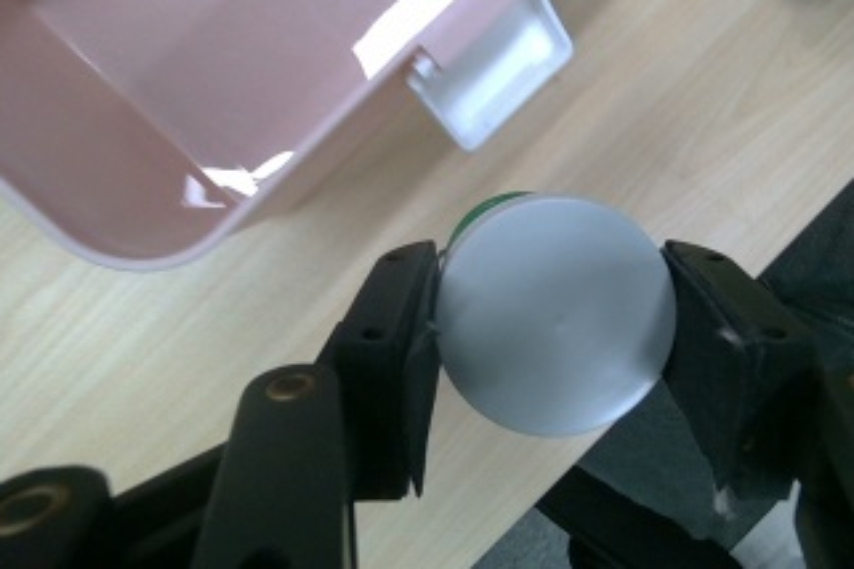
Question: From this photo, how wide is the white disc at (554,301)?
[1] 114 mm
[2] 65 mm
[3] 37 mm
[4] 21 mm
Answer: [3]

